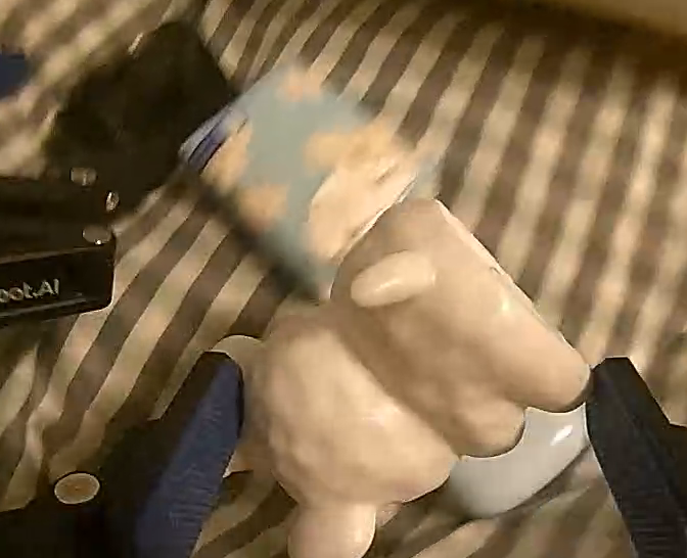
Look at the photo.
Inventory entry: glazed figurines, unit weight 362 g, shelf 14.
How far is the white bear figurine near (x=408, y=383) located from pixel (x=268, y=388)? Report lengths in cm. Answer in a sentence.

My estimate is 2.7 cm.

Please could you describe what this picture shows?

A pale, glossy figurine sits between two dark blue gripper jaws, with a blurry blue and orange patterned object beyond it and a striped or checked cloth underneath.

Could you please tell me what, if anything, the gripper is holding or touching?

The gripper appears to be holding or touching a pale, shiny, rounded figurine between its jaws.

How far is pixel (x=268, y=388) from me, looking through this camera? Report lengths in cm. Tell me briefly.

Somewhere near 11.9 cm.

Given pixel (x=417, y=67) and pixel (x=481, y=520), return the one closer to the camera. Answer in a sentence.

Pixel (x=481, y=520) is closer to the camera.

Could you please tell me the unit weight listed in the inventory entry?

362 g

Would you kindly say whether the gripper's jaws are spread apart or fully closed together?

The gripper's jaws are spread apart.

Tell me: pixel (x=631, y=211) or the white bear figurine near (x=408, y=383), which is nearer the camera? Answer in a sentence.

Pretty sure it's the white bear figurine near (x=408, y=383).

